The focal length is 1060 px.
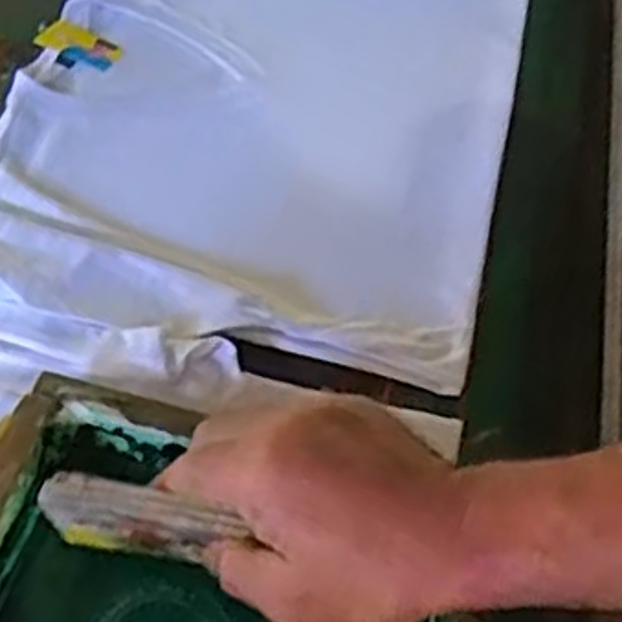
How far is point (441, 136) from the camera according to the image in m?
0.831

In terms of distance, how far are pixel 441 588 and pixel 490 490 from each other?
0.046 m

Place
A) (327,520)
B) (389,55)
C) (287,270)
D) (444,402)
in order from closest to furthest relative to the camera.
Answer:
(327,520) < (444,402) < (287,270) < (389,55)

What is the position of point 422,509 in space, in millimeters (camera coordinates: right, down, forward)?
(44, 78, 429)

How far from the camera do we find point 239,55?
869 mm

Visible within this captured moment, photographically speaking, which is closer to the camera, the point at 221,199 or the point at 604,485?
the point at 604,485

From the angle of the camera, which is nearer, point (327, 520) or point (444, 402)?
point (327, 520)

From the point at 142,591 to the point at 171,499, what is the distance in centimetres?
10.5

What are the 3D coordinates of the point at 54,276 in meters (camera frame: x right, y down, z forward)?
(-0.162, -0.022, 0.662)

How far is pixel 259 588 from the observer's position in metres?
0.437

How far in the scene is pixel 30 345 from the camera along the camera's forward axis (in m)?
0.636

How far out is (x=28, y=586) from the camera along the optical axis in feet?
1.787

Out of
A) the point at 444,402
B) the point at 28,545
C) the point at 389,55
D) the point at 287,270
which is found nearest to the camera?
the point at 28,545

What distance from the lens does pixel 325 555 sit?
42.1 cm

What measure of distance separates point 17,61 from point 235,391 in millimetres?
384

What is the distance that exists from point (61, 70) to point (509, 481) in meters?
0.540

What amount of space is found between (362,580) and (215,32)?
589 millimetres

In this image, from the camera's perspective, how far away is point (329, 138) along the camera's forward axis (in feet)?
2.621

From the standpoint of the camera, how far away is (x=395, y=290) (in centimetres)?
73.3

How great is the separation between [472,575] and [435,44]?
0.593m

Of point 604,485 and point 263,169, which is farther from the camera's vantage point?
point 263,169

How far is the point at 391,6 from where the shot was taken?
937 millimetres

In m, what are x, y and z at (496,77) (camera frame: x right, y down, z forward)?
(0.158, -0.199, 0.897)
